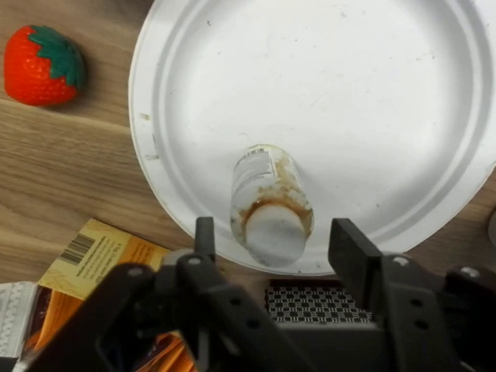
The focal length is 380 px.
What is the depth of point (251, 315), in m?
0.091
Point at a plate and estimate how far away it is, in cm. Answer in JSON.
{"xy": [374, 84], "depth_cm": 22.8}
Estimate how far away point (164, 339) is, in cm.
23.2
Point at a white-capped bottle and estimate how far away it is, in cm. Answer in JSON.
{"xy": [270, 207], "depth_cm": 17.5}
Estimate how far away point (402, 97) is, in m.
0.229
